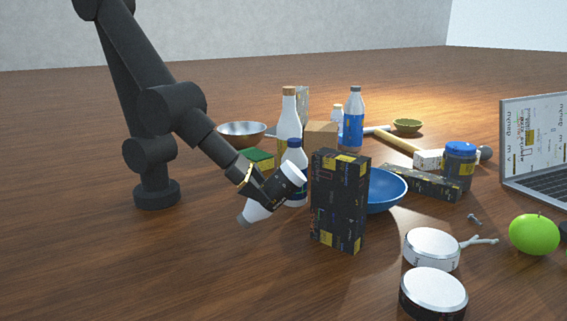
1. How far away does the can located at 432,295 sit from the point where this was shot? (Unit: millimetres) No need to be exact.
458 mm
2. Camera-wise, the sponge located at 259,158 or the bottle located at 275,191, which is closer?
the bottle
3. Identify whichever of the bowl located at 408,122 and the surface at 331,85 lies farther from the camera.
the surface at 331,85
